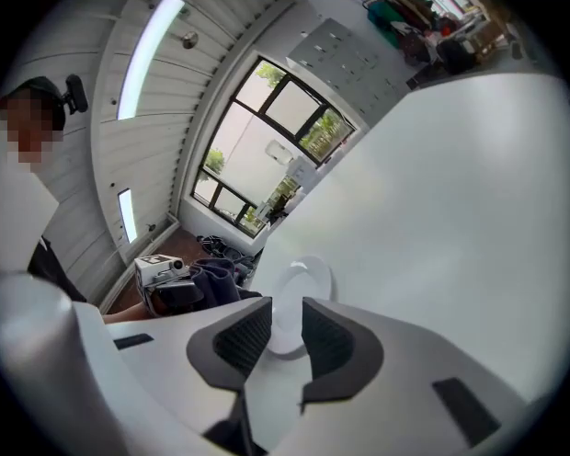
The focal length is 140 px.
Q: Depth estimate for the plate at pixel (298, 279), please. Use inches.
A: Roughly 10.2 in from the viewpoint.
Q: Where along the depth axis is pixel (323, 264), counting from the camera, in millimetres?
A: The depth is 210 mm.
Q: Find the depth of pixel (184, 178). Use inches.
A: Estimated at 107.1 in.
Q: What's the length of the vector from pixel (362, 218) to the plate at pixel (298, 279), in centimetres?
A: Close to 16.2 cm.
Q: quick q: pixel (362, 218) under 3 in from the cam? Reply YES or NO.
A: NO.
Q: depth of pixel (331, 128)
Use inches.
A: Roughly 88.5 in.
